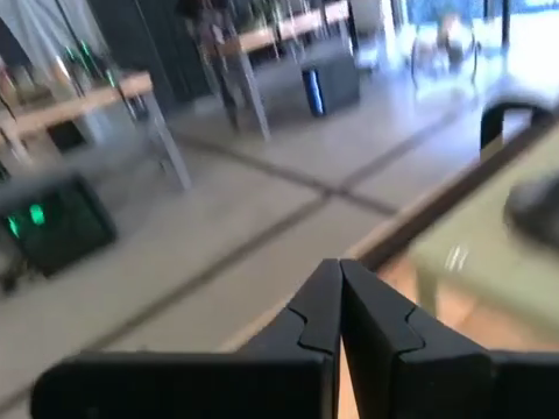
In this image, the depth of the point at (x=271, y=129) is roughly 3542 millimetres.
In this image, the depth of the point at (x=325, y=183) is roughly 2379 millimetres.
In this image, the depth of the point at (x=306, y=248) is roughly 1849 millimetres.
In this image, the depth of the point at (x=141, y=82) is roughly 2126 millimetres.
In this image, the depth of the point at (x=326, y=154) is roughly 2753 millimetres.
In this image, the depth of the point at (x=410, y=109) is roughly 3090 millimetres.
